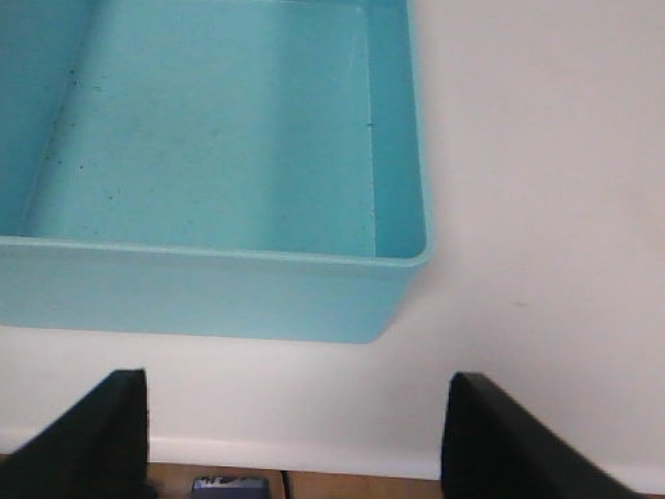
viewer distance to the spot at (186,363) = 36.6 cm.
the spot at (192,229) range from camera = 40.9 cm.
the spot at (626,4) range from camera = 56.7 cm.
